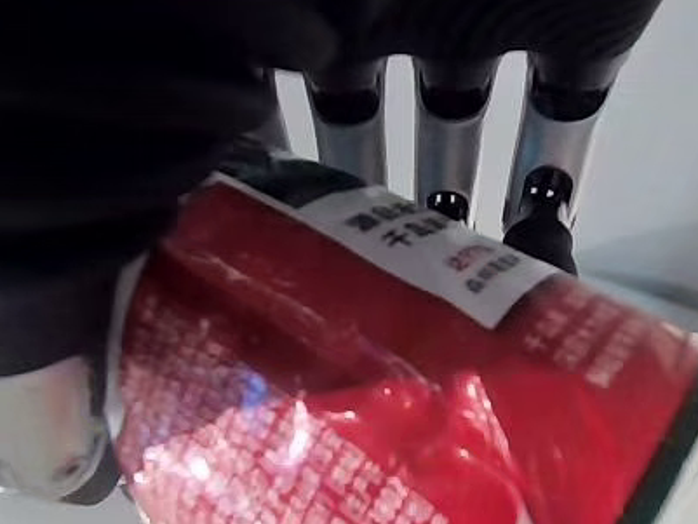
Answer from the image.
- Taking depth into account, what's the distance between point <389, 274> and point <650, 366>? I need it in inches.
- 1.3 inches
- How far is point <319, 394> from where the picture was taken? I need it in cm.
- 6.3 centimetres
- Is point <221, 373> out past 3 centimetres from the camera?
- yes
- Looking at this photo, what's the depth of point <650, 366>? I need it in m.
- 0.058 metres
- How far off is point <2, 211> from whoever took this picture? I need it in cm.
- 5.5 centimetres
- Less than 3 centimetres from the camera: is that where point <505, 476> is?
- no
